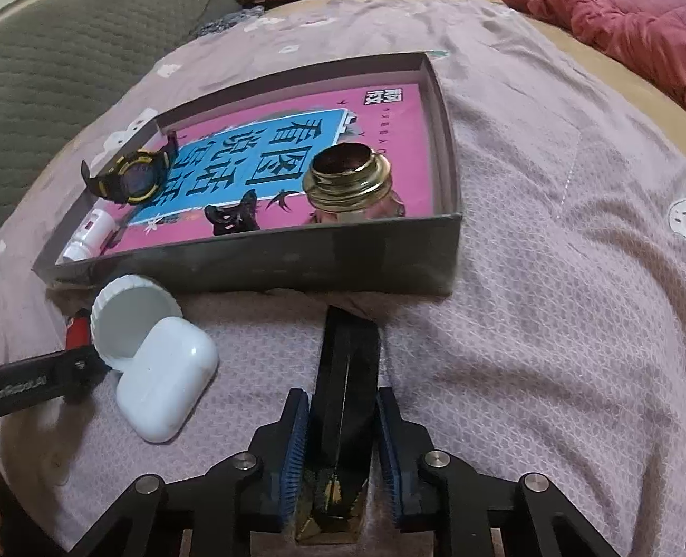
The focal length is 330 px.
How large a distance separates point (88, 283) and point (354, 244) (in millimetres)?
180

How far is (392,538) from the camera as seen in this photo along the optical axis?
7.8cm

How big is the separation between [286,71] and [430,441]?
1.031ft

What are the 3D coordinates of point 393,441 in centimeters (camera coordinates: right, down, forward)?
(1.4, 4.5, 8.2)

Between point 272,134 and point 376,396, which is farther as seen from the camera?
point 272,134

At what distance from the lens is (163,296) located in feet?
0.46

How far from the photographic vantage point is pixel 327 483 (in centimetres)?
8.9

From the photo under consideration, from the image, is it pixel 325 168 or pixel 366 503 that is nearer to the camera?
pixel 366 503

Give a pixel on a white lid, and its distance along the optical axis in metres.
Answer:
(131, 324), 0.135 metres

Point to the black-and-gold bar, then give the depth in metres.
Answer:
[345, 390], 0.107 metres

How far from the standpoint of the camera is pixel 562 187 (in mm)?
156

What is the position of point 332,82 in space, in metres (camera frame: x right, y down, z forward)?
(-0.009, -0.184, 0.265)

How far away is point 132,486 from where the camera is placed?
5.6 centimetres

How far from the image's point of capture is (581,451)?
0.253 ft

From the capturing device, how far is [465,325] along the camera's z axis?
114mm

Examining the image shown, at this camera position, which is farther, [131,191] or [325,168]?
[131,191]

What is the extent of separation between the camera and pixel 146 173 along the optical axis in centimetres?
20.8

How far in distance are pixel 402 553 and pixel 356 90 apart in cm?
31.6

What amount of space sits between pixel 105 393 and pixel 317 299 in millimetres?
130
